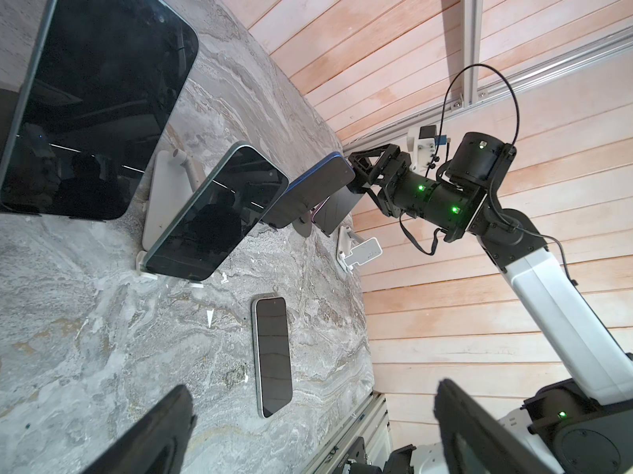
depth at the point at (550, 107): 69 centimetres
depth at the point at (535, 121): 70 centimetres
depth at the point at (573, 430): 32 centimetres
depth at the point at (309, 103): 70 centimetres
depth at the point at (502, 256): 35 centimetres
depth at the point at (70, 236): 21 centimetres
